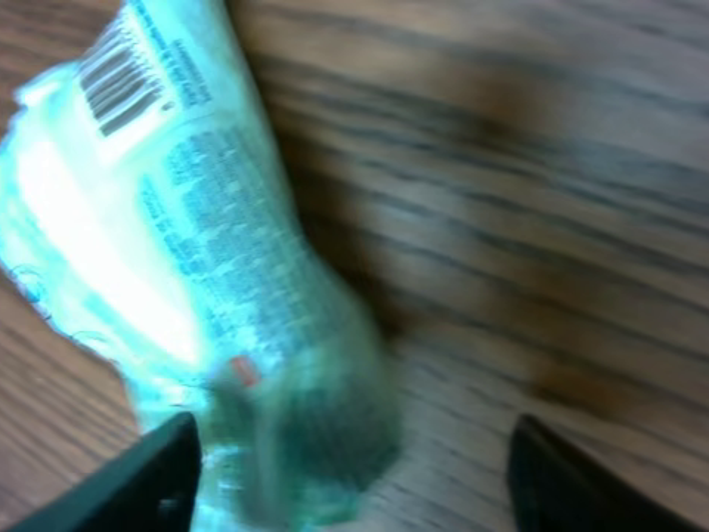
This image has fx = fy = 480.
The teal packet — how much sideways and how much up or down to line up? Reply in plain English. Needs 41 millimetres left and 45 millimetres up to point at the teal packet.
How far away from the viewer does the teal packet sit? Tell me briefly. Close to 86 millimetres.
